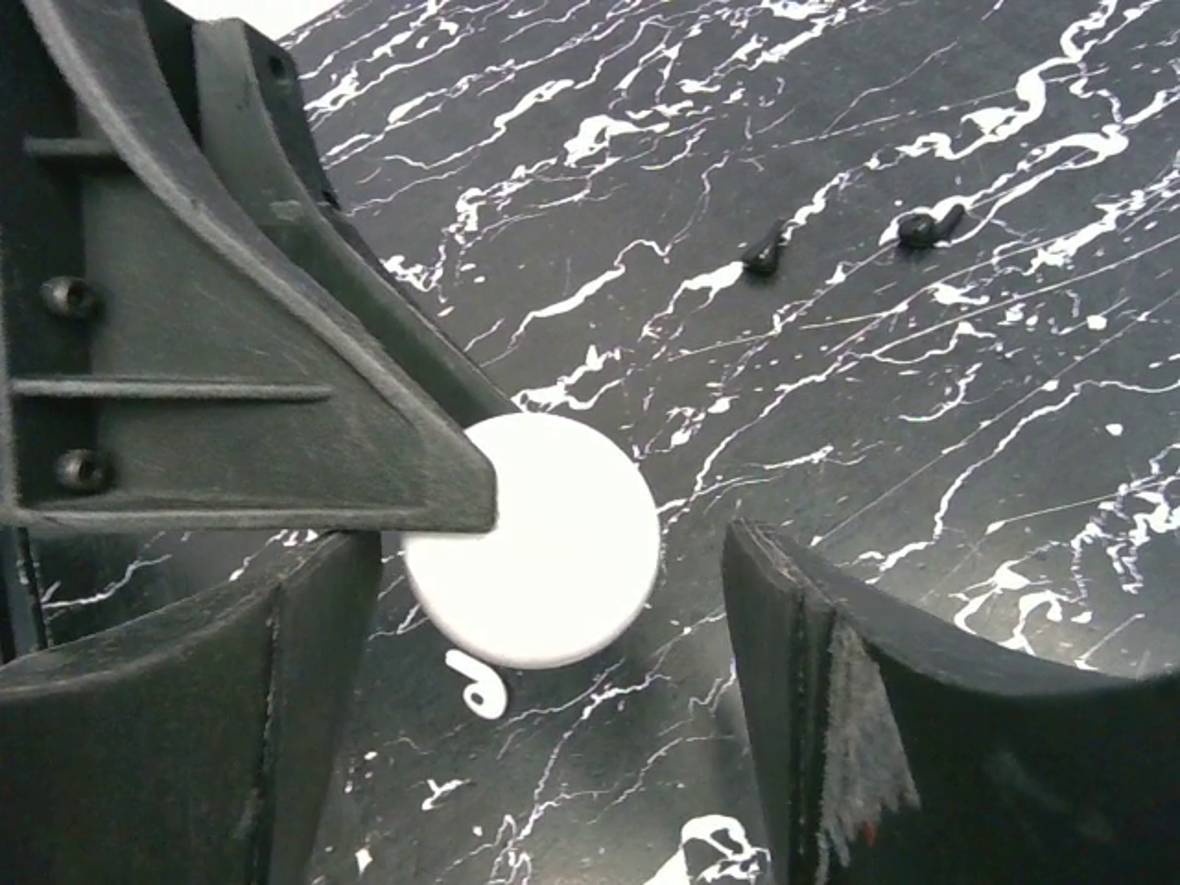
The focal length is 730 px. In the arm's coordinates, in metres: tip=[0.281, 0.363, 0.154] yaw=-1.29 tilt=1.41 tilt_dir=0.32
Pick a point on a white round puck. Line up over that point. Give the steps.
White round puck: pixel (535, 594)
Spot straight below the gripper: (552, 531)
Error right in the image ≈ -0.001 m
Error up in the image ≈ -0.016 m
Image right, in the arm's axes = (cos(yaw), sin(yaw)) = (cos(-1.29), sin(-1.29)) = (0.277, -0.961)
Image up, in the arm's axes = (-sin(yaw), cos(yaw)) = (0.961, 0.277)
Move = error right × image right + error up × image up = -0.001 × (0.277, -0.961) + (-0.016) × (0.961, 0.277) = (-0.016, -0.003) m
New position = tip + move = (0.281, 0.363) + (-0.016, -0.003) = (0.265, 0.360) m
Length of the move = √((-0.016)² + (-0.003)²) = 0.016 m
Lined up before the move (within 0.02 m)? 0.016 < 0.02, so yes
